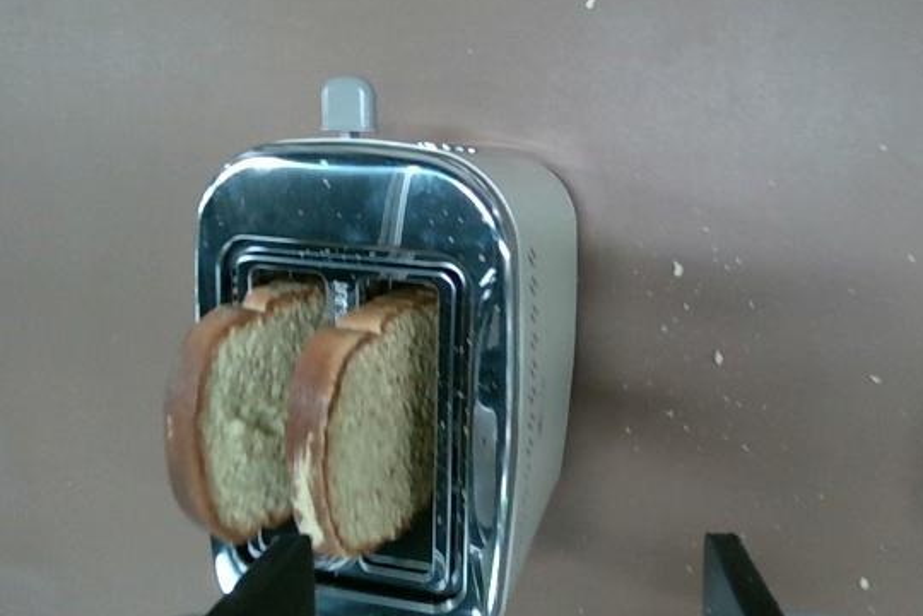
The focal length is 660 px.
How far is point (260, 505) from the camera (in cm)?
29.1
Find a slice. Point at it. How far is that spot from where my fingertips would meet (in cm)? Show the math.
Where the fingertips would meet: at (511, 547), depth ≈ 16.4 cm
Slice: at (363, 399), depth ≈ 26.7 cm
Ahead = object depth − fingertip depth = 26.7 − 16.4 = 10.3 cm
Right of the fingertips ≈ -6.6 cm
Down from the fingertips ≈ -2.1 cm
Distance = √(ahead² + right² + down²) = √(10.3² + (-6.6)² + (-2.1)²) = 12.4 cm
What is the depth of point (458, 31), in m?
0.44
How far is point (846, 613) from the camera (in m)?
0.46
